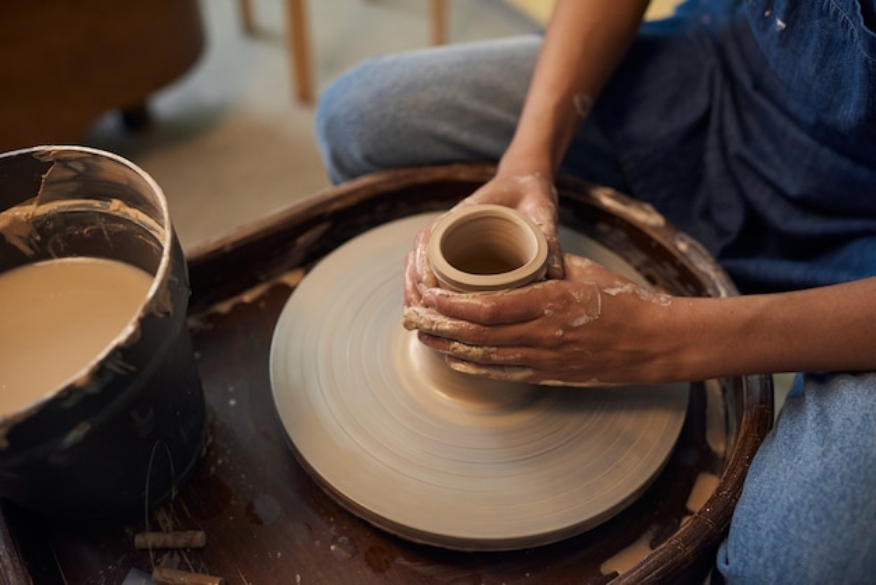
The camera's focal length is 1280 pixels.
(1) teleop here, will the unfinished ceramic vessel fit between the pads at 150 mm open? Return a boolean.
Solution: True
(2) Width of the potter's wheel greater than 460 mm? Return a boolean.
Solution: False
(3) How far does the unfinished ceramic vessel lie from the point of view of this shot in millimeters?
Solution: 928
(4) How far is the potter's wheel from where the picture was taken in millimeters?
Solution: 925
